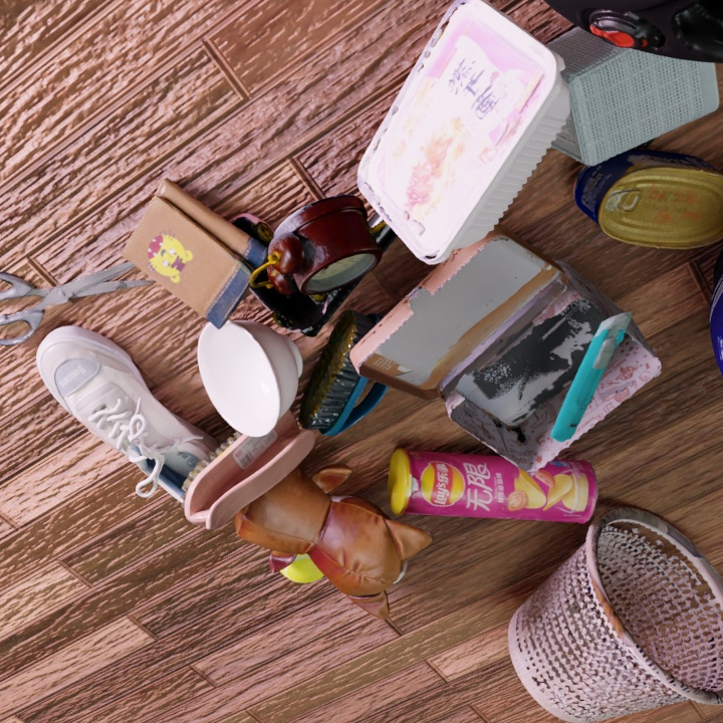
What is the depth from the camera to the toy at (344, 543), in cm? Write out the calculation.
Edge pixels: (235, 516), (389, 608)
True size across the view ≈ 18.8 cm
Size in pixels = √((389 − 235)² + (608 − 516)²) = 179 px
Focal length ≈ 920 px
Distance = focal length × true size / size in pixels = 920 × 18.8 / 179 = 96.6 cm
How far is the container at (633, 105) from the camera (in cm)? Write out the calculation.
Edge pixels: (570, 95), (718, 95)
True size across the view ≈ 11.6 cm
Size in pixels = 718 − 570 = 148 px
Distance = focal length × true size / size in pixels = 920 × 11.6 / 148 = 72.1 cm
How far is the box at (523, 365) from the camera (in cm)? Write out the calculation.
Edge pixels: (423, 279), (580, 438)
True size across the view ≈ 20.9 cm
Size in pixels = √((580 − 423)² + (438 − 279)²) = 223 px
Distance = focal length × true size / size in pixels = 920 × 20.9 / 223 = 86.2 cm
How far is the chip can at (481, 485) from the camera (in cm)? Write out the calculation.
Edge pixels: (388, 480), (597, 490)
True size across the view ≈ 22.5 cm
Size in pixels = √((597 − 388)² + (490 − 480)²) = 209 px
Distance = focal length × true size / size in pixels = 920 × 22.5 / 209 = 99.0 cm
